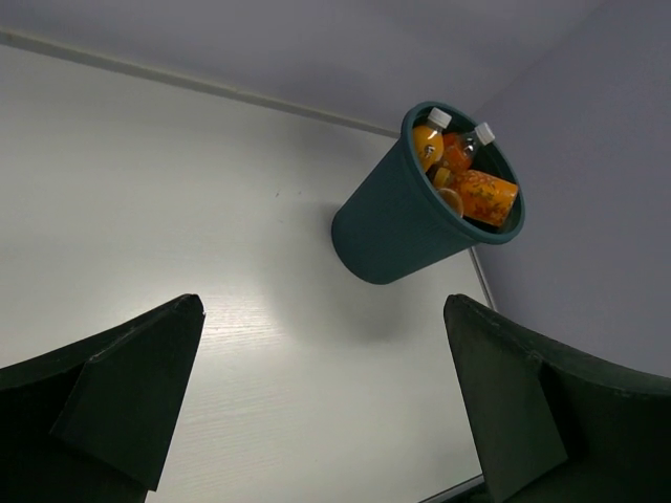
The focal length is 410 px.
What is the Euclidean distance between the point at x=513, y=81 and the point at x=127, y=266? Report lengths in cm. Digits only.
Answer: 87.5
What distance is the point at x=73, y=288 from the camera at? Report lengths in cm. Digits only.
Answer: 47.0
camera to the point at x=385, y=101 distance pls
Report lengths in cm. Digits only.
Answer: 88.8
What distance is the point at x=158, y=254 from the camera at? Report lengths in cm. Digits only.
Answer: 54.0
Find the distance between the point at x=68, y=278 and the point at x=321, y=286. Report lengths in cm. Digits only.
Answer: 34.4
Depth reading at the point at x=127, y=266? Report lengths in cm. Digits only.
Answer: 51.2
